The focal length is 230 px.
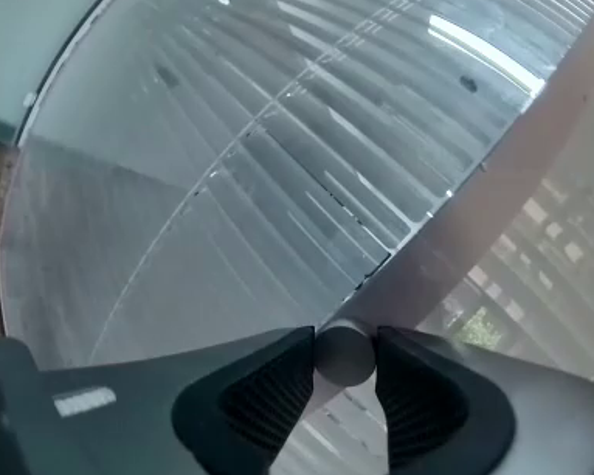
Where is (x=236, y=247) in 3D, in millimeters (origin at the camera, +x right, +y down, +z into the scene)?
(-44, 8, 175)

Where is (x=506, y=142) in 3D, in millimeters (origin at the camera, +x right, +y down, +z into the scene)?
(102, -47, 81)

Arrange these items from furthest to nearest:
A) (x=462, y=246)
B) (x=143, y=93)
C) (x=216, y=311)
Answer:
(x=143, y=93) → (x=216, y=311) → (x=462, y=246)

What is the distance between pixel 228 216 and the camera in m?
0.18

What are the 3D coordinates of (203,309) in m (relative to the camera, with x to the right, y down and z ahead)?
(-0.074, 0.057, 0.183)

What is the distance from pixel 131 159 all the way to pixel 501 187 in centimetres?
34.8

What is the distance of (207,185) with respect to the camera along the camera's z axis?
0.638ft

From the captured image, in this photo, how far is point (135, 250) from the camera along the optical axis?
8.96 inches

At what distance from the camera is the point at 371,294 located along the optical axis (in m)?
0.10

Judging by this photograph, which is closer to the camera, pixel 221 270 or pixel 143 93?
pixel 221 270

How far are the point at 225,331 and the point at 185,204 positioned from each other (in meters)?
0.11

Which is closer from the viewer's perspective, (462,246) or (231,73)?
(462,246)

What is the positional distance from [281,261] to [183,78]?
0.829ft

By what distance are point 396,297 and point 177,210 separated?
0.19 meters

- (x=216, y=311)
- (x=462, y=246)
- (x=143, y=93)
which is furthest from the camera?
(x=143, y=93)

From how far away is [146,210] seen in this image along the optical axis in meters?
0.23

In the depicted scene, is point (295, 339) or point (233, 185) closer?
point (295, 339)

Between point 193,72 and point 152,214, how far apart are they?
169 millimetres

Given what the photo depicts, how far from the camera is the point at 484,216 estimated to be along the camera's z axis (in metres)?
0.09

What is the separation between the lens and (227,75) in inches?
8.20

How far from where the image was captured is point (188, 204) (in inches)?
7.89

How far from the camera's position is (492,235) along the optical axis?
0.08 meters

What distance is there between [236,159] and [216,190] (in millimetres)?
30
